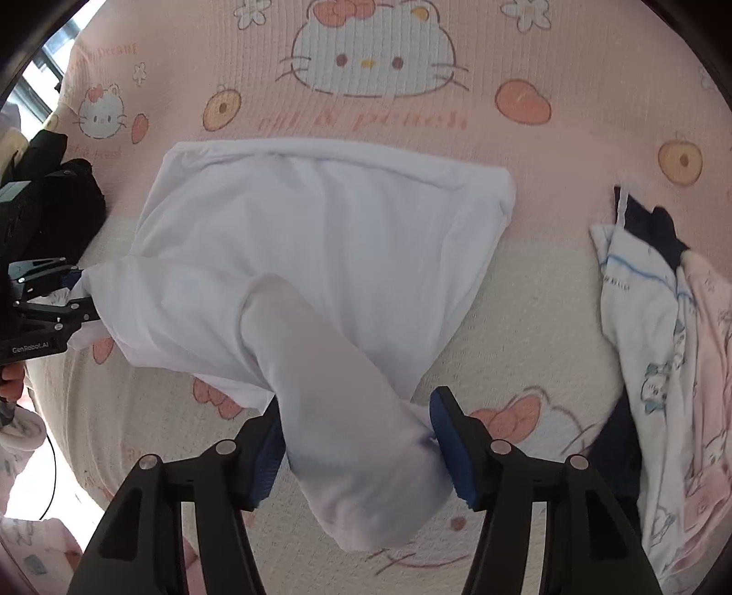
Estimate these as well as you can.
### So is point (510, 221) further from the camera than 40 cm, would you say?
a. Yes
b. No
b

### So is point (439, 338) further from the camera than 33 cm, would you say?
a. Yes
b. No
b

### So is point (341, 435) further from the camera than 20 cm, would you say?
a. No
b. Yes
a

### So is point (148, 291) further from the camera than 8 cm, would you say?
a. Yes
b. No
a

